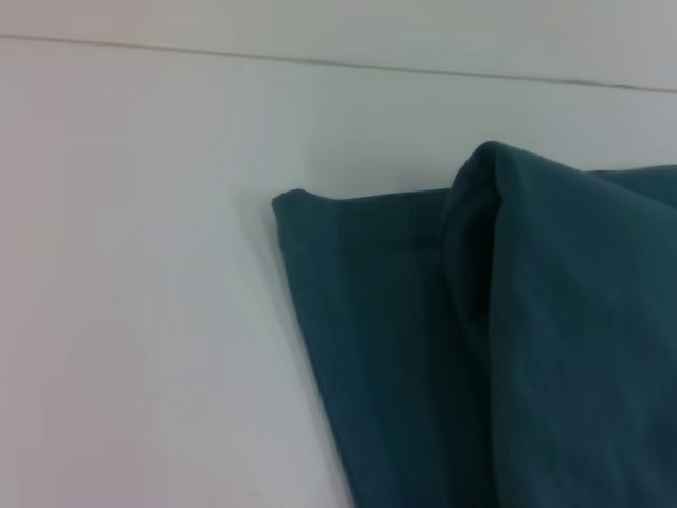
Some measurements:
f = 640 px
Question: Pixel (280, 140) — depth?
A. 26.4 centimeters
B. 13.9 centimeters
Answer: A

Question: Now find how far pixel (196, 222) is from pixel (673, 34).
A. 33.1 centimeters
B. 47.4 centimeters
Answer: A

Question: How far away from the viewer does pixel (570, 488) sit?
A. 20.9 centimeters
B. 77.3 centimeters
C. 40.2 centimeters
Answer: A

